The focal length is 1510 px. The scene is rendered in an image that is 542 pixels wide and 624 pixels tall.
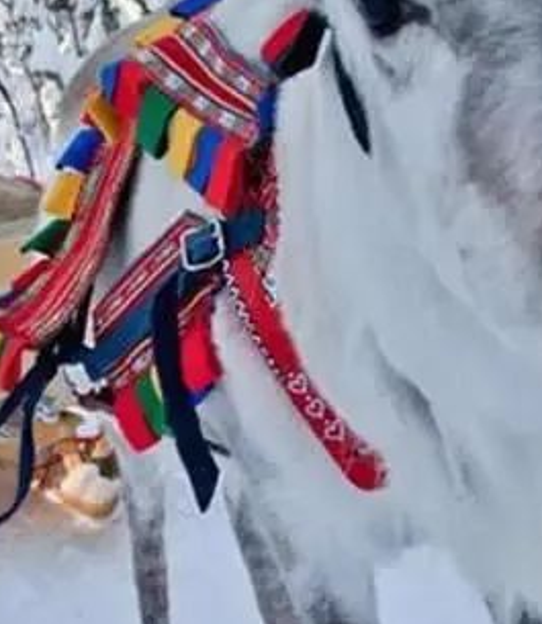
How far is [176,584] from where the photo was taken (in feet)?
15.8

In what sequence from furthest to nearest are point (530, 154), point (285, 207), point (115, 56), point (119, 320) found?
point (115, 56)
point (119, 320)
point (285, 207)
point (530, 154)

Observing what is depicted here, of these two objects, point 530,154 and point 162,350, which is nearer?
point 530,154

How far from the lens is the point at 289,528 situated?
2713mm

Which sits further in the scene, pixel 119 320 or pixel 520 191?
pixel 119 320

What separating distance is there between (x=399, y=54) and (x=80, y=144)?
72.2 inches

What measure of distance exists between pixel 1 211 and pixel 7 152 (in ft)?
87.5

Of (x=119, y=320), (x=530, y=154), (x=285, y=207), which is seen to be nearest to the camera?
(x=530, y=154)

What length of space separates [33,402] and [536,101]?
2093mm

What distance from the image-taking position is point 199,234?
2.73 m

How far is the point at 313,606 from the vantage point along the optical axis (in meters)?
2.74

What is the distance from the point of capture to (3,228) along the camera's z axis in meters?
5.89

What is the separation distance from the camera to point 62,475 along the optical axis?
5490 mm

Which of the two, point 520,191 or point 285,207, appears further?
point 285,207

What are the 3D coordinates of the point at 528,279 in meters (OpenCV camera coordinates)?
(0.28, -0.04, 1.63)

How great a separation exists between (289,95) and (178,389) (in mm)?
592

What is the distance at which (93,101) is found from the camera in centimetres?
345

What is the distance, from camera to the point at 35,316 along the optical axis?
137 inches

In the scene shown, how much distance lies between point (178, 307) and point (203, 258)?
15 cm

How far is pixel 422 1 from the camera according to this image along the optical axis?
1.78 meters

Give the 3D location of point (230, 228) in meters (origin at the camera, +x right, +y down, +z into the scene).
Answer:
(-0.07, -0.15, 2.66)

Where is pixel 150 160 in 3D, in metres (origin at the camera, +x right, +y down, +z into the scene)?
(-0.26, -0.33, 3.26)

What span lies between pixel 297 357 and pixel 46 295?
1126 millimetres
